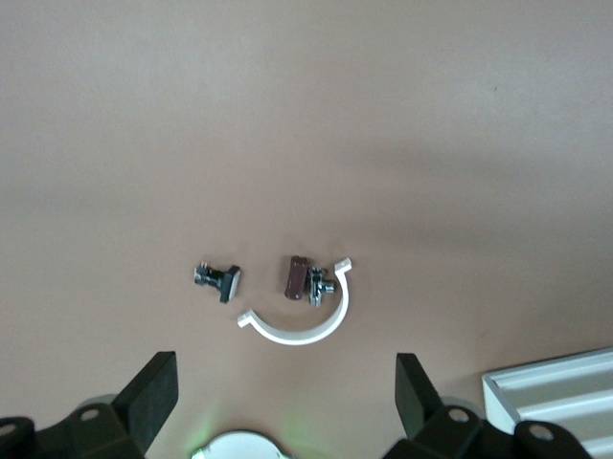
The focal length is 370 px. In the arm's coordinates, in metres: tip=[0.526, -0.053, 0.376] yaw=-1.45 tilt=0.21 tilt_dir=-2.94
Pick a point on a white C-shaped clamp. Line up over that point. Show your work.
White C-shaped clamp: at (290, 338)
Spot straight below the gripper: (296, 199)
Offset right in the image ≈ -0.018 m
Offset up in the image ≈ -0.228 m
Image right, in the arm's axes = (cos(yaw), sin(yaw)) = (cos(-1.45), sin(-1.45)) = (0.121, -0.993)
Image up, in the arm's axes = (-sin(yaw), cos(yaw)) = (0.993, 0.121)
Move = offset right * image right + offset up * image up = -0.018 * (0.121, -0.993) + (-0.228) * (0.993, 0.121) = (-0.229, -0.010) m
Target = tip + move = (0.526, -0.053) + (-0.229, -0.010) = (0.297, -0.063) m
Distance to move = sqrt((-0.229)^2 + (-0.010)^2) = 0.229 m
Already lined up (within 0.02 m)? 0.229 >= 0.02, so no
